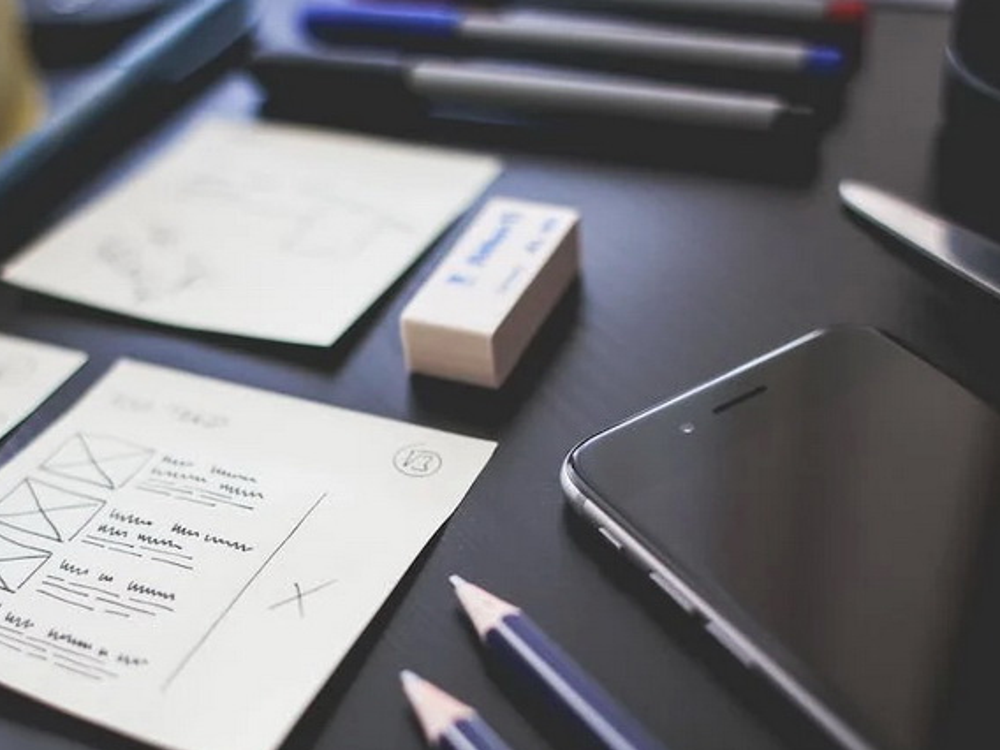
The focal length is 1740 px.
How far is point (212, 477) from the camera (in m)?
0.30
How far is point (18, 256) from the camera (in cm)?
36.4
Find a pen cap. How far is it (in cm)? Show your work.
Location: (331, 80)
Opposite edges: (250, 73), (418, 99)
Size in pixels = sqrt((418 - 250)**2 + (99 - 73)**2) = 170 px
Real size ~ 3.9 cm
Distance from the camera = focal length * real size / size in pixels = 1740 * 3.9 / 170 = 39.9 cm
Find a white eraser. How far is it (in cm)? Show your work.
Location: (492, 293)
Opposite edges: (425, 374), (560, 206)
Size in pixels = sqrt((560 - 425)**2 + (374 - 206)**2) = 216 px
Real size ~ 3.9 cm
Distance from the camera = focal length * real size / size in pixels = 1740 * 3.9 / 216 = 31.4 cm
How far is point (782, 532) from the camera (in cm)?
26.3
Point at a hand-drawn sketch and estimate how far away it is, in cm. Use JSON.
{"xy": [173, 557], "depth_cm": 28.1}
